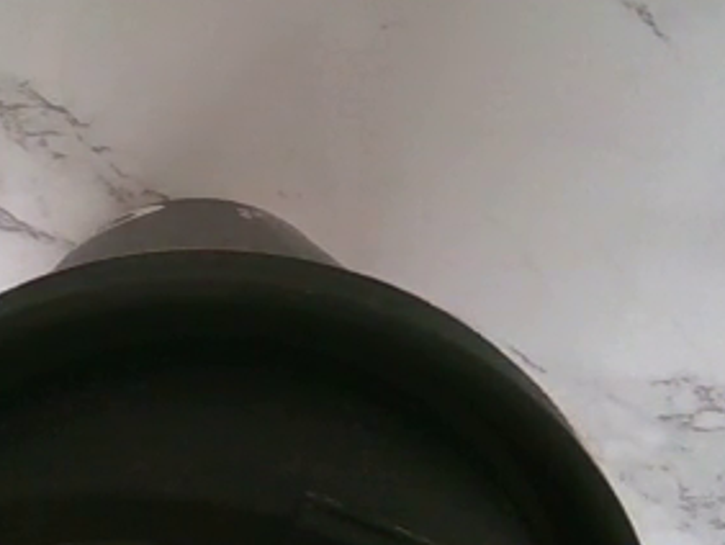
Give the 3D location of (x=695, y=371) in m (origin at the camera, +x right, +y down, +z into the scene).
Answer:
(0.068, 0.021, 0.224)

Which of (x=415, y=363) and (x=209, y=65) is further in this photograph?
(x=209, y=65)

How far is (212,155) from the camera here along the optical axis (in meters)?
0.20

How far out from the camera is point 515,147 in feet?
0.68

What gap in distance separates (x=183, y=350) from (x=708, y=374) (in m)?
0.17

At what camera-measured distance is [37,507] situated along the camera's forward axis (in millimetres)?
71

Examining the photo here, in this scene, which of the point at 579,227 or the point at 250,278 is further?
the point at 579,227

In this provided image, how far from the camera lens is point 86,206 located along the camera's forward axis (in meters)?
0.20

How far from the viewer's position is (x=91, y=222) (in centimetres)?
19.7

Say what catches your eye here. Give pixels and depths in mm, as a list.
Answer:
- round black plastic lid [206,448]: 75 mm

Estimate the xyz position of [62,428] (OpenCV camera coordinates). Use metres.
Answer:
(-0.024, 0.012, 0.078)

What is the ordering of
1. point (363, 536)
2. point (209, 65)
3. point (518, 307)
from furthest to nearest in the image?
point (518, 307)
point (209, 65)
point (363, 536)

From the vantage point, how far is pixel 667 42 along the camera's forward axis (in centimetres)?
20.5

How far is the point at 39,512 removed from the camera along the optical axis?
71 millimetres

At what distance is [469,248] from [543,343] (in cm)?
2.6

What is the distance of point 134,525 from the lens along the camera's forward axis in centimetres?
7.1

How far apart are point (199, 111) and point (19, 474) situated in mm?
130

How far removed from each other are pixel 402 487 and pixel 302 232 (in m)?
0.13
